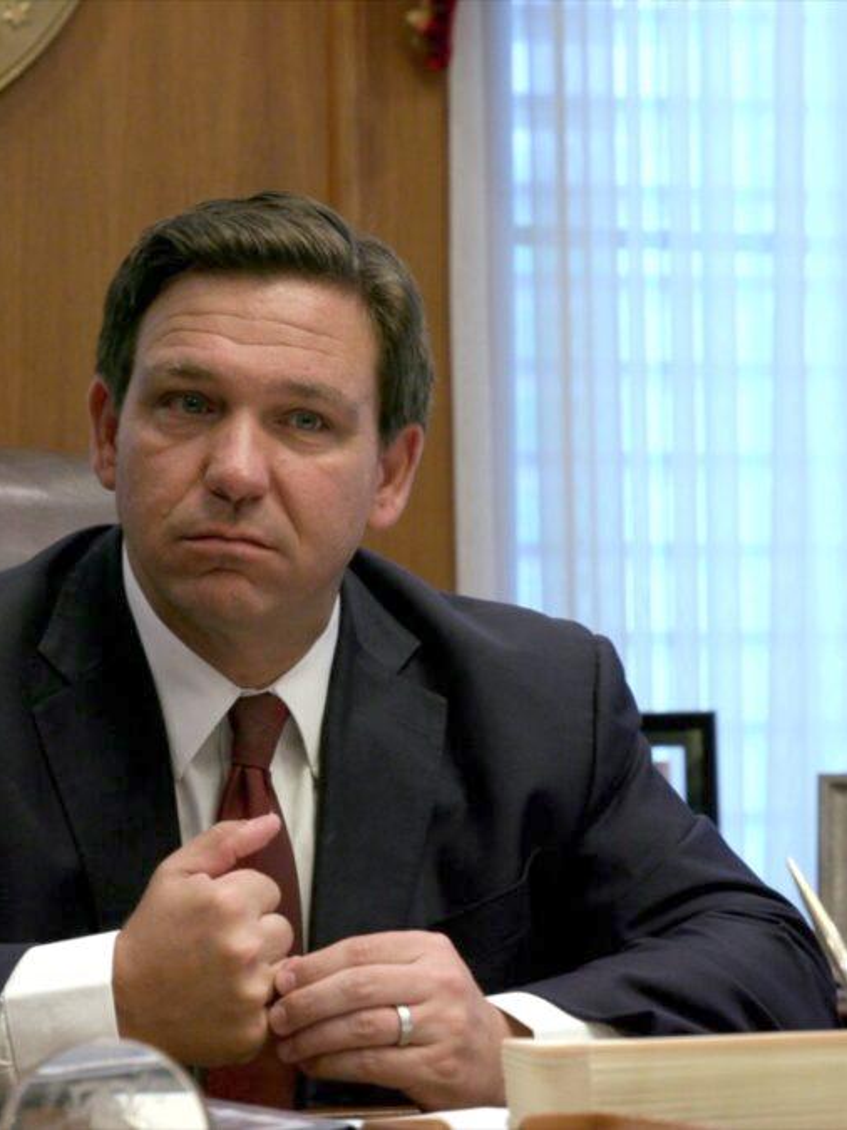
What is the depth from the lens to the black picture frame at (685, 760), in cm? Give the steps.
Edges: (711, 711), (711, 822)
Actual span across the line of sight ≈ 6.7 cm
Span in the image = 822 − 711 = 111 px
Focal length ≈ 6780 px
Depth = focal length × actual span ÷ span in the image = 6780 × 6.7 ÷ 111 = 409.2 cm
